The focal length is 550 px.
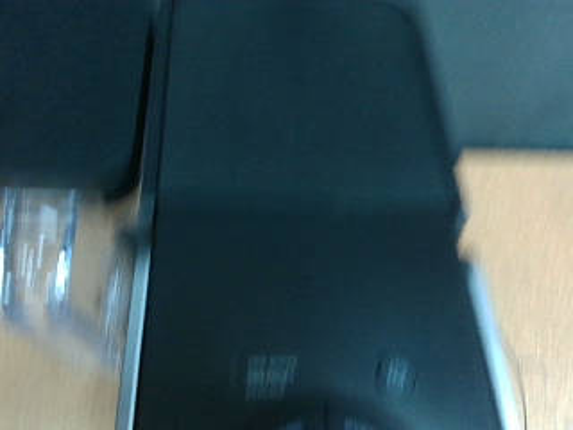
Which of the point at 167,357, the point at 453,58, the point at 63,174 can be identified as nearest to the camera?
the point at 167,357

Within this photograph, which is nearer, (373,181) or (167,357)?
(167,357)

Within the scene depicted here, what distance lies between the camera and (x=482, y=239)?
0.544 m

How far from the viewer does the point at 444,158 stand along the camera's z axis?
0.696 feet

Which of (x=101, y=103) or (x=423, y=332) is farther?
(x=101, y=103)

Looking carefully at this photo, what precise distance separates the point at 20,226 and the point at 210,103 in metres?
0.087

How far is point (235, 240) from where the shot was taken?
186 millimetres

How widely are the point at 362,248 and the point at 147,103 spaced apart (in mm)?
100

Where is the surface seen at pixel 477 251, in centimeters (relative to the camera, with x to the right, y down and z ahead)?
(17.7, 3.6, 53.7)

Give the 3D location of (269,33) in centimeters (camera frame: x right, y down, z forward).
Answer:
(-1.1, -7.8, 23.6)

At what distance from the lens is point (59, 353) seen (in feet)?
1.486

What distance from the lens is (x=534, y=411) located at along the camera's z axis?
474 mm

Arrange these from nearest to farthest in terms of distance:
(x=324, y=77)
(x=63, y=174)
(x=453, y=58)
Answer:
(x=63, y=174), (x=324, y=77), (x=453, y=58)

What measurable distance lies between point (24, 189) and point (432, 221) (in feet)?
0.488

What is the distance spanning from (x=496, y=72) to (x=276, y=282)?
0.424 meters

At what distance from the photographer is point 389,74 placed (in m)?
0.231

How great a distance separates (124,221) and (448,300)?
0.134m

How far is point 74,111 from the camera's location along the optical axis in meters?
0.205

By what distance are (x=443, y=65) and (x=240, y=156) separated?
1.187 ft

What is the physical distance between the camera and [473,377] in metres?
0.172

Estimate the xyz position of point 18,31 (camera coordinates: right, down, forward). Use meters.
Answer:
(-0.111, -0.074, 0.222)

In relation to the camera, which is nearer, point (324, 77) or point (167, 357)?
point (167, 357)

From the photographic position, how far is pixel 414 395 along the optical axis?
0.168 m
